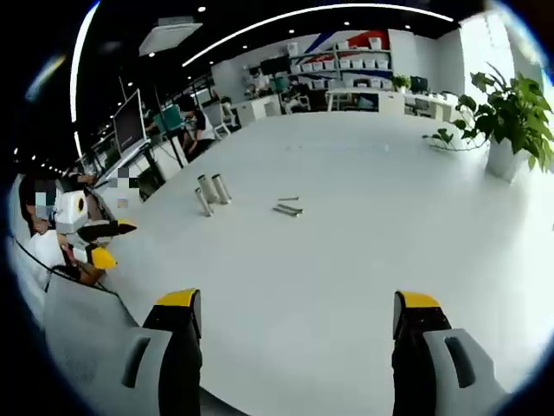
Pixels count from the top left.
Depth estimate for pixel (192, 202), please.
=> around 378 millimeters
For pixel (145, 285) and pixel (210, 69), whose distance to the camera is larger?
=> pixel (210, 69)
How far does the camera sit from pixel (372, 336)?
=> around 138 millimeters
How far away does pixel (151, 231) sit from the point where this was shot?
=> around 325 millimeters
